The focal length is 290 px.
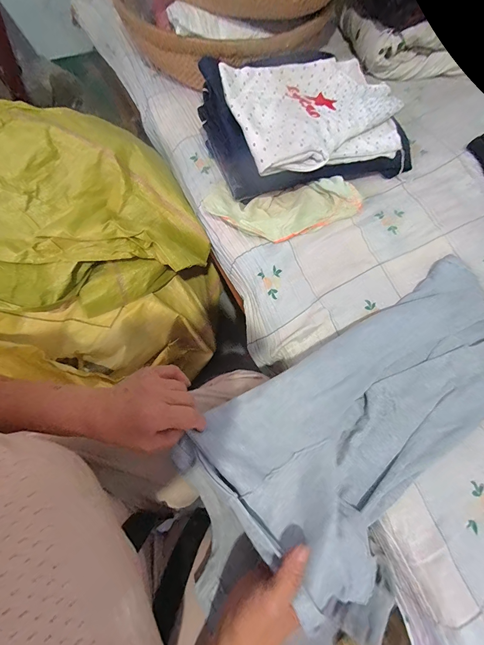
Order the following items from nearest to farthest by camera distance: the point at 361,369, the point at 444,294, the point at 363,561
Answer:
the point at 363,561
the point at 361,369
the point at 444,294

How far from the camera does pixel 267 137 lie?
0.486 m

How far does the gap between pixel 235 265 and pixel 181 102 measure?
0.422 metres

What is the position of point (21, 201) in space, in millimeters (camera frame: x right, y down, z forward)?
(-410, -226, 543)

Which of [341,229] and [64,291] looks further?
[64,291]

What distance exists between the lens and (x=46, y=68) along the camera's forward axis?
871mm

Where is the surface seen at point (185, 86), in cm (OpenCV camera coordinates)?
(-12.6, -53.1, 65.7)

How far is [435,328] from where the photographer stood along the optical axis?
0.469 m

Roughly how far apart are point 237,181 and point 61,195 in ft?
1.122

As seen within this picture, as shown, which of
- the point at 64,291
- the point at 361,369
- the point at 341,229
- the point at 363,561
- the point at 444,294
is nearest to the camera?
the point at 363,561

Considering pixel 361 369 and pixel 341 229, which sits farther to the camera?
pixel 341 229

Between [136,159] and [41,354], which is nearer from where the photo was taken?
[41,354]

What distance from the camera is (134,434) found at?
290 mm

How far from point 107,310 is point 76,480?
432mm

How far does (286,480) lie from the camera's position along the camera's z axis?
335 millimetres

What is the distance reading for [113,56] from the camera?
700 millimetres

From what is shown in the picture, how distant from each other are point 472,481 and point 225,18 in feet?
2.874

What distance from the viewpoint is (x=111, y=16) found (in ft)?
2.339

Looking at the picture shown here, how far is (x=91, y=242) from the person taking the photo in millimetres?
566

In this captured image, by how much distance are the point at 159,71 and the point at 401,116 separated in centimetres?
56.8

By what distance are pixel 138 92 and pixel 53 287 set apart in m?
0.504

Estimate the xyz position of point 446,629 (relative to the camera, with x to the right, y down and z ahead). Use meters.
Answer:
(0.252, 0.379, 0.361)

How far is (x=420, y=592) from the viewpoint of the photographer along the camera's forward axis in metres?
0.379
